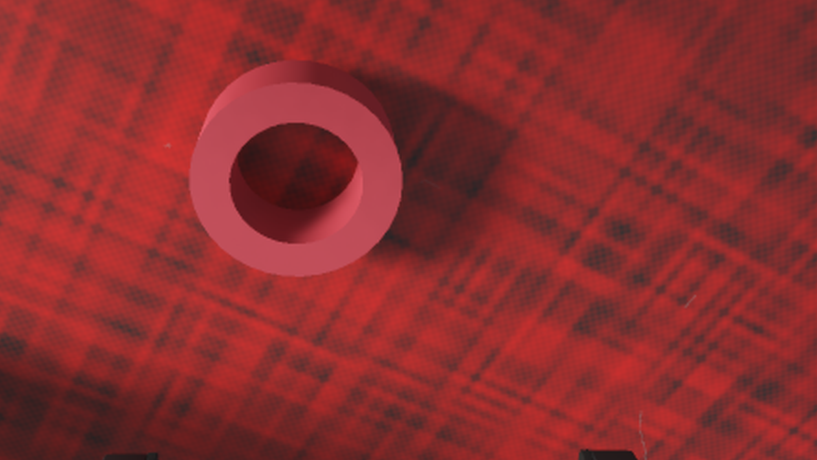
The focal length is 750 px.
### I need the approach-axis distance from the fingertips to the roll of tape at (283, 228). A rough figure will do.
I'd say 8 centimeters.

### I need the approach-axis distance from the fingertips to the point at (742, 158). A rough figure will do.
I'd say 9 centimeters.

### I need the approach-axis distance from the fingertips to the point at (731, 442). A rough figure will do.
I'd say 9 centimeters.

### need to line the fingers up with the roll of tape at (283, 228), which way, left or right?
From what I can see, left.

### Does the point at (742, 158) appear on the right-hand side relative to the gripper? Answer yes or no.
yes

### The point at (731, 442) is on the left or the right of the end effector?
Looks like right.

